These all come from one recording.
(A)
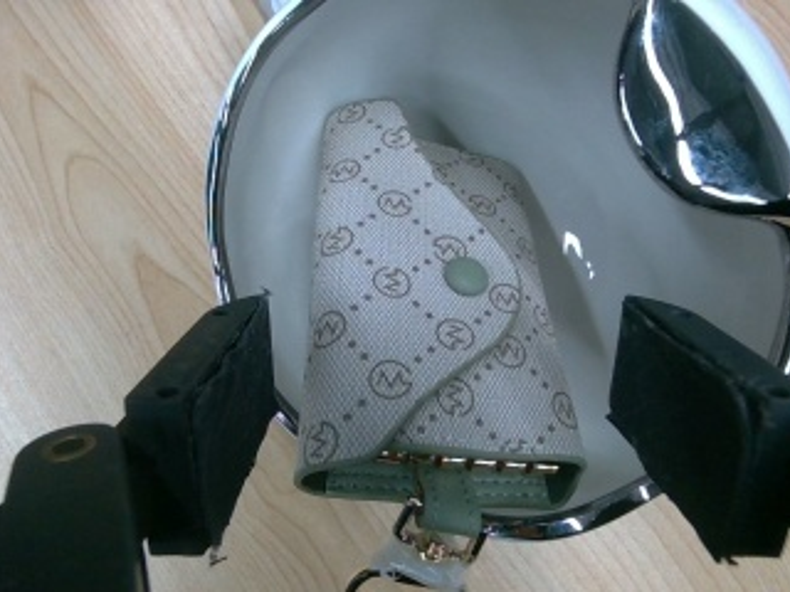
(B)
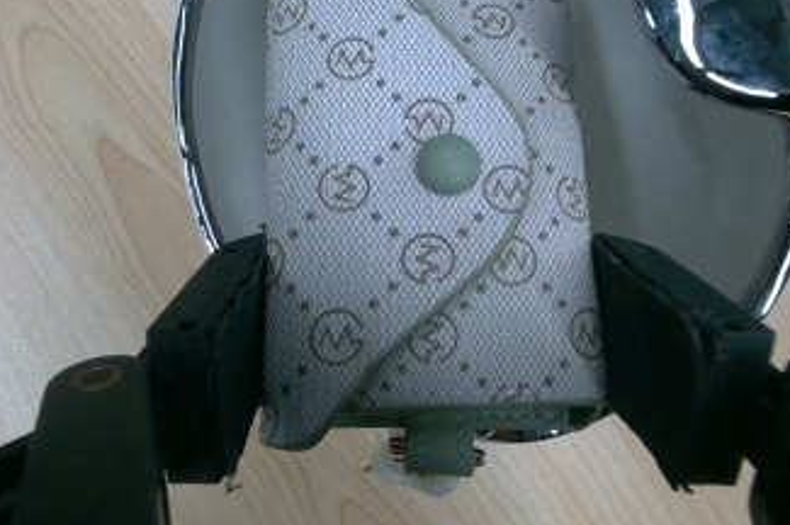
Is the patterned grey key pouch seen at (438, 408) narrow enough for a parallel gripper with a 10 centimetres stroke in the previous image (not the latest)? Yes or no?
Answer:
yes
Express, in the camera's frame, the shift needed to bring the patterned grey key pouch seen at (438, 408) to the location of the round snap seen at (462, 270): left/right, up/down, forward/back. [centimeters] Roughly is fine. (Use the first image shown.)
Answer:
right by 1 centimetre, then up by 3 centimetres, then forward by 1 centimetre
